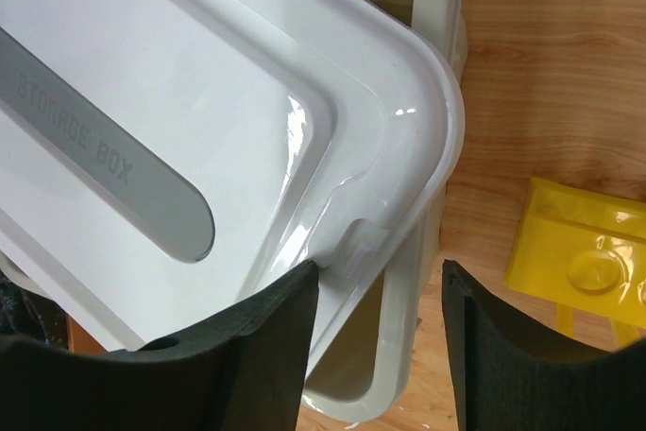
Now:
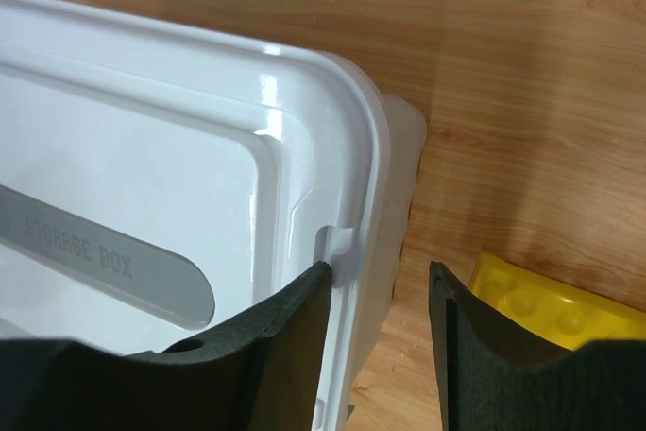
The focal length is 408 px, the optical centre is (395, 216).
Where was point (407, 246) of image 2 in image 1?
[452, 183]
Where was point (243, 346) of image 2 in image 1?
on the gripper
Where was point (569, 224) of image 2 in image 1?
[630, 131]
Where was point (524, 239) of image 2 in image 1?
[579, 156]
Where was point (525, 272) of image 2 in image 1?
[584, 191]
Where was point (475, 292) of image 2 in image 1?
[528, 221]
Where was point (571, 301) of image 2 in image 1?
[640, 216]
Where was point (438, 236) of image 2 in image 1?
[484, 166]
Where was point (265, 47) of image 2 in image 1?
out of view
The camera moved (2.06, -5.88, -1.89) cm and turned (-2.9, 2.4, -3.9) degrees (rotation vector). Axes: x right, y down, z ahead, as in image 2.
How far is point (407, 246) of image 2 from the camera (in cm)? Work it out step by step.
In image 1: (452, 183)
Lens distortion: small
With the camera's turn undone = (452, 183) rotated by (2.9, -2.4, 3.9) degrees = (438, 166)
Disparity in y = 166 - 246 = -80 px
Pixels from centre = 166 - 216 = -50 px
Depth = (focal length * move down - pixels from centre * move ahead) / disparity = (408 * (-5.88) - (-50) * (-1.89)) / (-80) = (-2399.04 - 94.5) / (-80) = -2493.54 / (-80) = 31.2 cm
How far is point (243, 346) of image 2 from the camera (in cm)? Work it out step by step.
In image 1: it moves with the camera, so can't triangulate
Depth by eye ~ 7.0 cm
